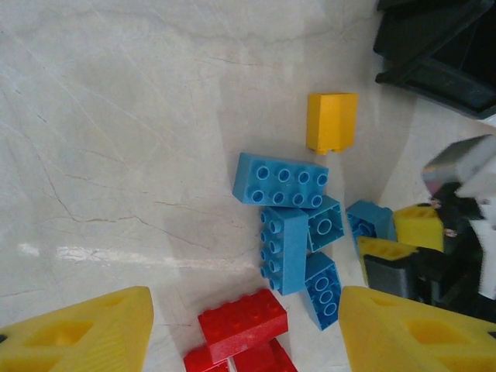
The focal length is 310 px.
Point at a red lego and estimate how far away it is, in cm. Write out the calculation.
Location: (245, 323)
Edge pixels: (205, 339), (282, 308)
Apparent size = √((282 - 205)² + (339 - 308)²) = 83 px
Real size ≈ 6.2 cm
Distance = focal length · real size / apparent size = 310 · 6.2 / 83 = 23.2 cm
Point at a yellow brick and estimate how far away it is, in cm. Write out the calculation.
Location: (331, 118)
Edge pixels: (332, 94), (332, 149)
Apparent size = 149 - 94 = 55 px
Real size ≈ 3.9 cm
Distance = focal length · real size / apparent size = 310 · 3.9 / 55 = 22.0 cm
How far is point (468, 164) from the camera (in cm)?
15.4
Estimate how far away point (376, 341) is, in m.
0.069
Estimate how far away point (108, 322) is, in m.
0.068
